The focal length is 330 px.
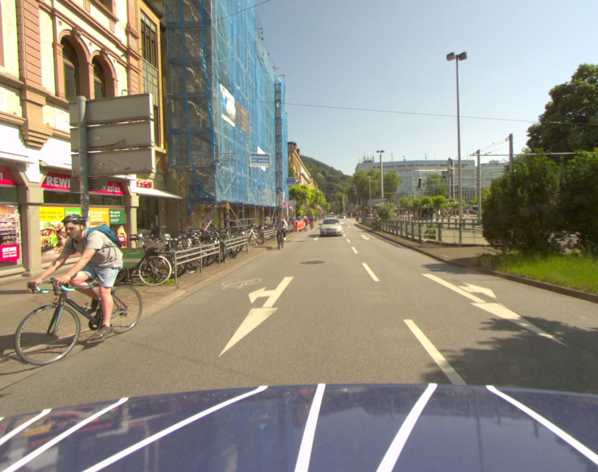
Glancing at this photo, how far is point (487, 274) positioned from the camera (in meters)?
8.40

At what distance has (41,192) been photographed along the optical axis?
10.2 metres

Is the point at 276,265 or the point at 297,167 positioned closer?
the point at 276,265

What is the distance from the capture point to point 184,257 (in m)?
9.43

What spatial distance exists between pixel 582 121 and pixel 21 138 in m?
40.5

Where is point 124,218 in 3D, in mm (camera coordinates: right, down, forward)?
(-7102, -765, 14065)

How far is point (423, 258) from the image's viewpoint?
12245 mm

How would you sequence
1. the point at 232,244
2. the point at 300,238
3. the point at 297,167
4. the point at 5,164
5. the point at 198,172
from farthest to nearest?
the point at 297,167 → the point at 300,238 → the point at 198,172 → the point at 232,244 → the point at 5,164

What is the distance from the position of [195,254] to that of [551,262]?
9447 mm

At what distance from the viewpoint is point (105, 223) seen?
12.9 m

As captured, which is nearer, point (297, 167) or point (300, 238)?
point (300, 238)

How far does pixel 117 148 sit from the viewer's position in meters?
7.39

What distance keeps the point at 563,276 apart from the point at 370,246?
10659 millimetres

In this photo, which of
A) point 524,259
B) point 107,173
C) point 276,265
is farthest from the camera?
point 276,265

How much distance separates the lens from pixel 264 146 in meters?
30.8

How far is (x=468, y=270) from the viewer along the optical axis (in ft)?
30.5

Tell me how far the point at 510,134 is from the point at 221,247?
36.3m

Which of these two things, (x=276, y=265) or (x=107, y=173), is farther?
(x=276, y=265)

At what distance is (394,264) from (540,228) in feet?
13.9

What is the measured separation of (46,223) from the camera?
34.3 feet

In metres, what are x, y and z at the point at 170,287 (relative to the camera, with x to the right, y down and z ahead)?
(-3.05, 1.21, 8.25)

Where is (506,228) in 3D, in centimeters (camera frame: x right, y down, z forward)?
(598, -20, 904)

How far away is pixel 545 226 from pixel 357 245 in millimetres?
10195
